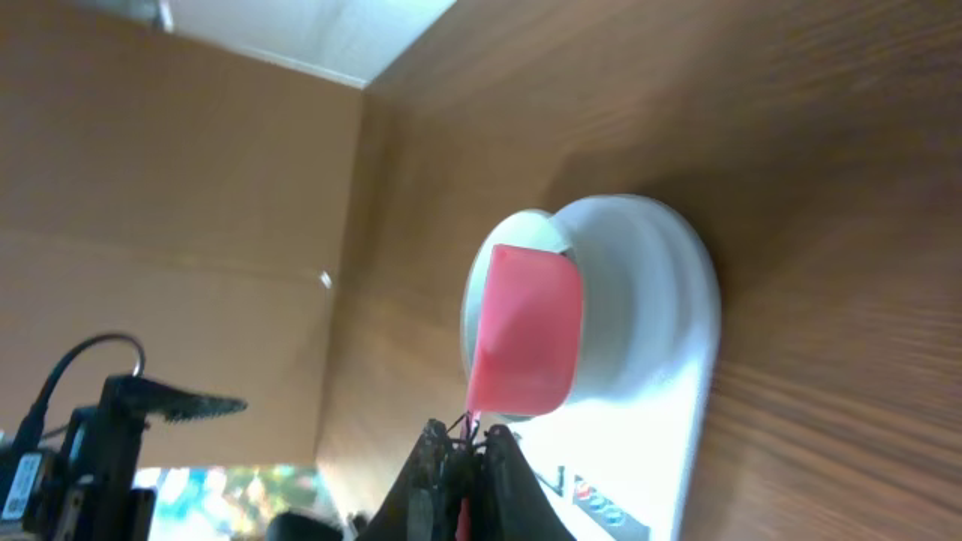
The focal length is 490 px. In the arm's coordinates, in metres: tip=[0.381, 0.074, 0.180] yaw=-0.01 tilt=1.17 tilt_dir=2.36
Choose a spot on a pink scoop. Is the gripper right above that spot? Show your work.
Pink scoop: at (529, 328)
Where the gripper would land: (902, 430)
Gap right in the picture ~ 0.003 m
Gap up in the picture ~ 0.024 m
Picture right, in the arm's axes = (cos(yaw), sin(yaw)) = (cos(-0.01), sin(-0.01)) = (1.000, -0.010)
Picture up, in the arm's axes = (-sin(yaw), cos(yaw)) = (0.010, 1.000)
Move = gap right * picture right + gap up * picture up = 0.003 * (1.000, -0.010) + 0.024 * (0.010, 1.000) = (0.003, 0.024) m
Goal = tip + move = (0.381, 0.074) + (0.003, 0.024) = (0.384, 0.098) m
Distance to move = sqrt(0.003**2 + 0.024**2) = 0.024 m
Lined up (within 0.02 m)? 0.024 >= 0.02, so no
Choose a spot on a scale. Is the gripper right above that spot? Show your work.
Scale: at (609, 448)
Where the gripper would land: (902, 430)
Gap right in the picture ~ -0.136 m
Gap up in the picture ~ -0.015 m
Picture right, in the arm's axes = (cos(yaw), sin(yaw)) = (cos(-0.01), sin(-0.01)) = (1.000, -0.010)
Picture up, in the arm's axes = (-sin(yaw), cos(yaw)) = (0.010, 1.000)
Move = gap right * picture right + gap up * picture up = -0.136 * (1.000, -0.010) + (-0.015) * (0.010, 1.000) = (-0.136, -0.014) m
Goal = tip + move = (0.381, 0.074) + (-0.136, -0.014) = (0.245, 0.060) m
Distance to move = sqrt((-0.136)**2 + (-0.014)**2) = 0.137 m
Lined up (within 0.02 m)? 0.137 >= 0.02, so no
